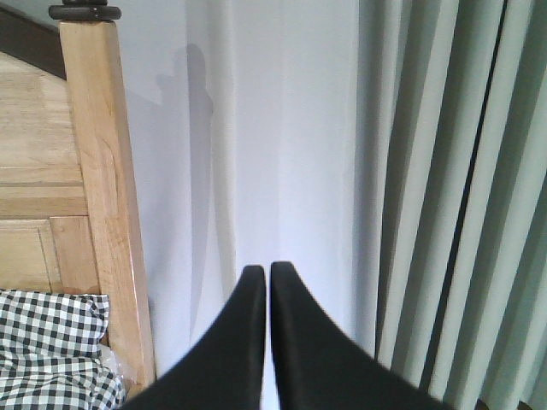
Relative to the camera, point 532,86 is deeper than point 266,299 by 75cm.
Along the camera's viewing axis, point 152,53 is 74cm out.
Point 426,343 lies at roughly 104cm from the camera.
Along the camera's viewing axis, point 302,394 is 6cm out.
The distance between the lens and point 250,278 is 11cm.
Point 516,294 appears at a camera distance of 110cm.
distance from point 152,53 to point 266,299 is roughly 72cm
